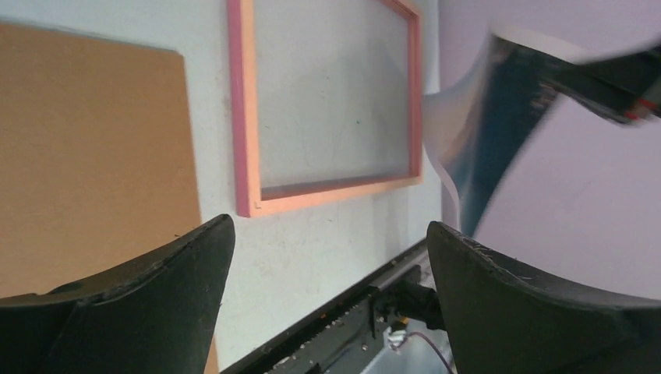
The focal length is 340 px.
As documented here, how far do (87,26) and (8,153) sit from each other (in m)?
0.102

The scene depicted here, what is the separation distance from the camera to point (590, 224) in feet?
2.306

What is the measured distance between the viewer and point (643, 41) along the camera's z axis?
2.016 feet

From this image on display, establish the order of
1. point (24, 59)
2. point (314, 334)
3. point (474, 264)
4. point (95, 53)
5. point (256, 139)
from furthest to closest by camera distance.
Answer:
point (314, 334) > point (256, 139) > point (95, 53) > point (24, 59) > point (474, 264)

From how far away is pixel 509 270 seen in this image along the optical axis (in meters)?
0.088

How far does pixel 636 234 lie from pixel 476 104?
0.519 m

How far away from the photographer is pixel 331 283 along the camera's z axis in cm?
48.0

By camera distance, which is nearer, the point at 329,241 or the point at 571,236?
the point at 329,241

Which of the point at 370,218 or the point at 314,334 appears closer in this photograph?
the point at 314,334

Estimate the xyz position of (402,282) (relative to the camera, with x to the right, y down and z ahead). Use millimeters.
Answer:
(135, 180, 641)

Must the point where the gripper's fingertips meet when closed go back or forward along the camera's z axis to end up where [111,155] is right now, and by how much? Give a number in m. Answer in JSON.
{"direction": "forward", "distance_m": 0.100}

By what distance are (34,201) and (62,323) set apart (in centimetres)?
21.8

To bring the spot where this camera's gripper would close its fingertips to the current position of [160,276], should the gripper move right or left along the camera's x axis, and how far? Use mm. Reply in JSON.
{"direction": "left", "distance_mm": 43}

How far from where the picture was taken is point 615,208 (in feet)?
2.215

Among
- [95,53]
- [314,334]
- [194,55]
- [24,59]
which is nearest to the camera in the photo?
[24,59]

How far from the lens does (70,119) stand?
0.229m

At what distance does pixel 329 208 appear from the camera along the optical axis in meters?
0.469

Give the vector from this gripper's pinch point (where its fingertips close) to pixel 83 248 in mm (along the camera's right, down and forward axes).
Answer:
(-177, 25, 88)

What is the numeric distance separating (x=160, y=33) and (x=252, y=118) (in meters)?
0.104

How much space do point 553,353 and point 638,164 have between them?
80.4 cm

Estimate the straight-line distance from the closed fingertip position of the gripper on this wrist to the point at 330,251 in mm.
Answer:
333

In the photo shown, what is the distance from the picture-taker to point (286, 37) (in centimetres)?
39.0

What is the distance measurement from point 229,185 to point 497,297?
29.0 cm

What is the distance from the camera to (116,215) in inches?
9.99

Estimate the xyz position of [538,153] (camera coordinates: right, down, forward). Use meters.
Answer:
(0.458, -0.077, 0.739)

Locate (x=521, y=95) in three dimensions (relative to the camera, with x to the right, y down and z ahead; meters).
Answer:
(0.220, -0.108, 0.387)

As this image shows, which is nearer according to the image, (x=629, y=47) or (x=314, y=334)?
(x=314, y=334)
